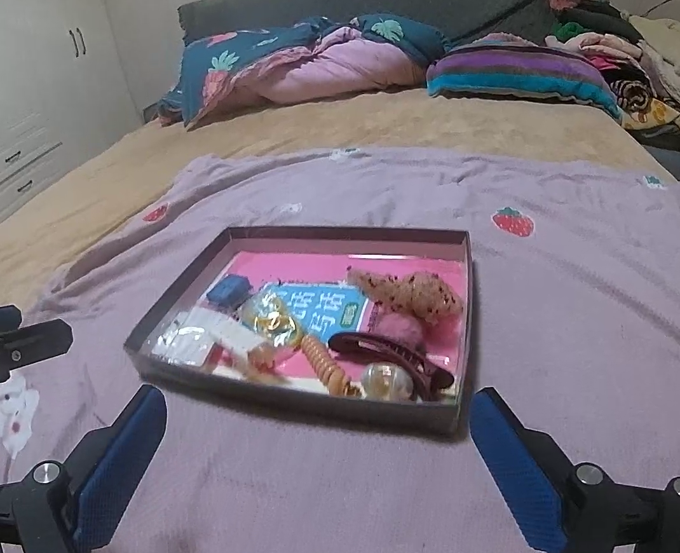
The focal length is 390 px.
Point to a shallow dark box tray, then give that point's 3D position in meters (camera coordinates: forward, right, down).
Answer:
[295,394], at (0.272, -0.031, 0.085)

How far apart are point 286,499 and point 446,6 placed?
2.097 meters

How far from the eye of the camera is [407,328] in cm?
30.8

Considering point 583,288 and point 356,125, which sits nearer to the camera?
point 583,288

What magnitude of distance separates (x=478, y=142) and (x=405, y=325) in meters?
0.591

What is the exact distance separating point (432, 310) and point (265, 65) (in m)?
1.190

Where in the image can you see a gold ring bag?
(270,320)

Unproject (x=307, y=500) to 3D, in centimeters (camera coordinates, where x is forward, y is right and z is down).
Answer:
(23.3, -2.0, 15.2)

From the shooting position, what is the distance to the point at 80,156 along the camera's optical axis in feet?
6.981

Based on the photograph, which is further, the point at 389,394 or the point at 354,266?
the point at 354,266

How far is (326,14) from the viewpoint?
173.7cm

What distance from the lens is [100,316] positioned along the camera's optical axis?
17.25 inches

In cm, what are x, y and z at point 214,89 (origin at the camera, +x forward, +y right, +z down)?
(123.5, -44.1, -67.6)

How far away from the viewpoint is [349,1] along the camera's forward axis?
1.679m

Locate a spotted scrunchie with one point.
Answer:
[408, 290]

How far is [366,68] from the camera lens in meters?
1.208

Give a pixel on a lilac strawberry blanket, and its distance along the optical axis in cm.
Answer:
[605,313], 31.5 cm

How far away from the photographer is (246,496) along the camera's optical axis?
23.9 cm

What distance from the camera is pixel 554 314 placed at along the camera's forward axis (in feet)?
1.077

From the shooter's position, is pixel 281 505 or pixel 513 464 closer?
pixel 513 464

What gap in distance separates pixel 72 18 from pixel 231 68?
188.2 centimetres

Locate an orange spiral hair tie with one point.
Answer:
(323,363)
